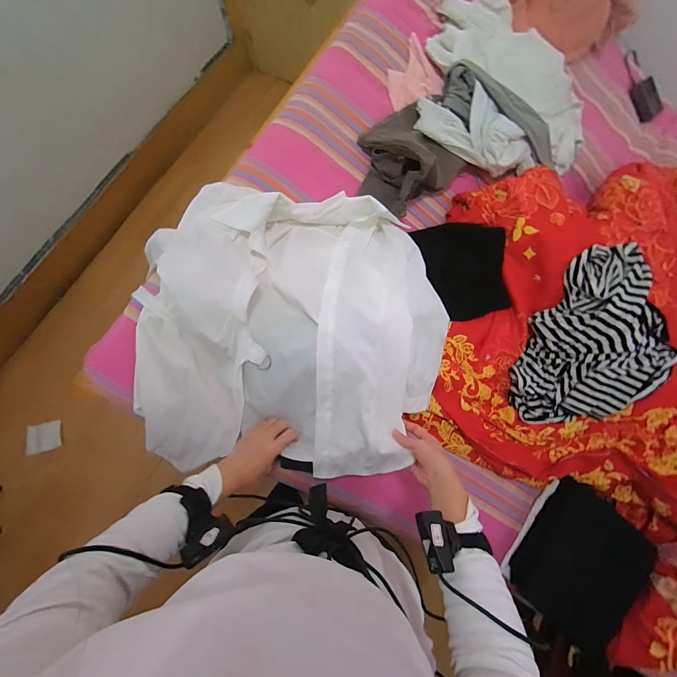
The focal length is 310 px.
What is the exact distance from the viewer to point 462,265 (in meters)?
0.79

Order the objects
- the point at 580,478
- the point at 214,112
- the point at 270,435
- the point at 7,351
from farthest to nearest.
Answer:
the point at 214,112 → the point at 7,351 → the point at 580,478 → the point at 270,435

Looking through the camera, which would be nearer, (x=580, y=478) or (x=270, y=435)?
(x=270, y=435)

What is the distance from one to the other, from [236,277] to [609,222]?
933 millimetres

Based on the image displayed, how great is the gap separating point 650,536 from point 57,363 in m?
2.38

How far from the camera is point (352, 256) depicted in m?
0.63

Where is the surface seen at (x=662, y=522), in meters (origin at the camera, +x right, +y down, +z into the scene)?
(0.816, 0.462, 0.769)

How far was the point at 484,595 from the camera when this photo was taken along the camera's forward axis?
1.240ft

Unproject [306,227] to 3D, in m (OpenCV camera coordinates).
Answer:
(-0.070, -0.241, 0.664)

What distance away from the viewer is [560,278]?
28.94 inches

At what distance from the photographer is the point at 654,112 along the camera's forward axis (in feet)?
3.43

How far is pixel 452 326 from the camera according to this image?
748 millimetres

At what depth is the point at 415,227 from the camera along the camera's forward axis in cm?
78.0

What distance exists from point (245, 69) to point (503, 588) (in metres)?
2.59

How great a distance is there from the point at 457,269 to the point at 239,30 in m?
2.11

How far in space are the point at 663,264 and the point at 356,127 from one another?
33.38 inches

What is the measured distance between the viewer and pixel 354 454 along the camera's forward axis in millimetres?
581

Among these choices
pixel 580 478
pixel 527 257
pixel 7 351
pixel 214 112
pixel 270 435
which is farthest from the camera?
pixel 214 112

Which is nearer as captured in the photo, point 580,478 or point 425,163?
point 425,163

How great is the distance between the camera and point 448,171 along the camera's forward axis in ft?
2.52

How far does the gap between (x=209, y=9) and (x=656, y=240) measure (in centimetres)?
224.5

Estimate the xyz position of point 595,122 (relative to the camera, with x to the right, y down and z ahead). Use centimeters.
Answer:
(85.5, -72.0, 101.7)

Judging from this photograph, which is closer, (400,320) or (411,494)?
(400,320)
